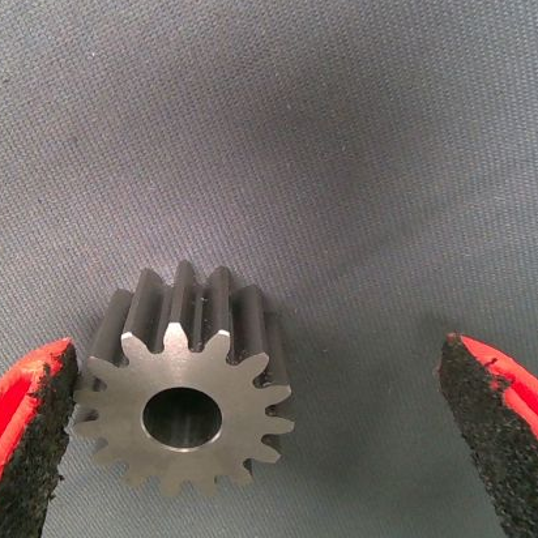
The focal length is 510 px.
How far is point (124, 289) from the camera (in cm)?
11.0
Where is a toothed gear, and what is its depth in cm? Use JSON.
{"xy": [156, 419], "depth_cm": 9.6}
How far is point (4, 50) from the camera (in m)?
0.09
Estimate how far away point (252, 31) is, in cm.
9.0
